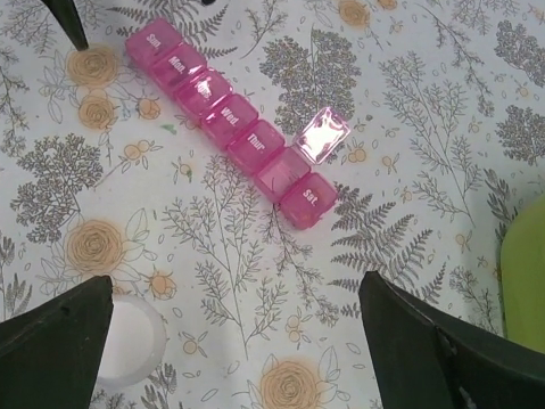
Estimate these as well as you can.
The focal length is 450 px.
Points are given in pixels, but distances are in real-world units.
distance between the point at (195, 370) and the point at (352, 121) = 0.238 m
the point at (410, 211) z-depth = 0.375 m
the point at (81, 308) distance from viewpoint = 0.116 m
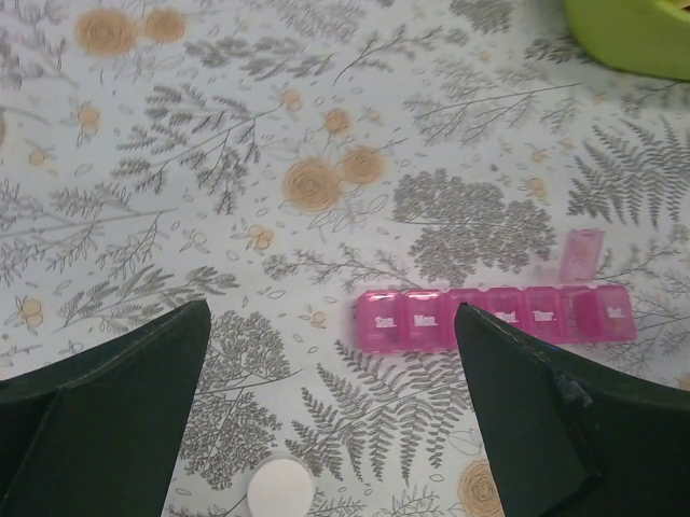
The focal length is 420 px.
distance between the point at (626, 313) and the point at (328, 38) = 0.301 m
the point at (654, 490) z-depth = 0.060 m
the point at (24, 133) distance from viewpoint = 0.273 m
